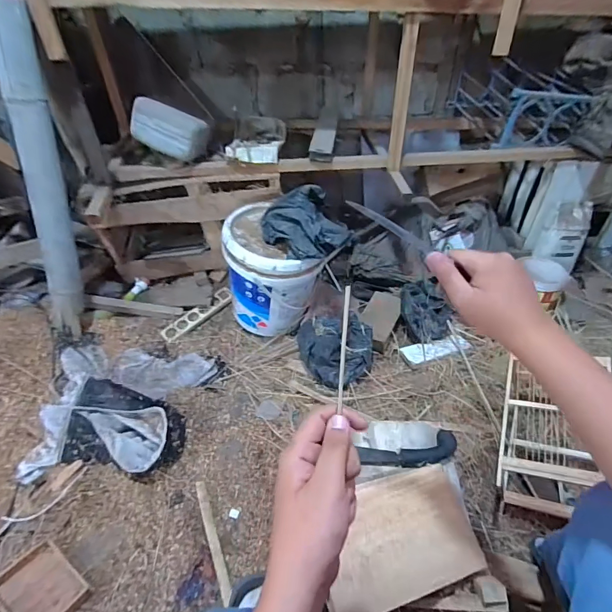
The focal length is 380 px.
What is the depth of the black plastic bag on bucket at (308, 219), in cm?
105.5
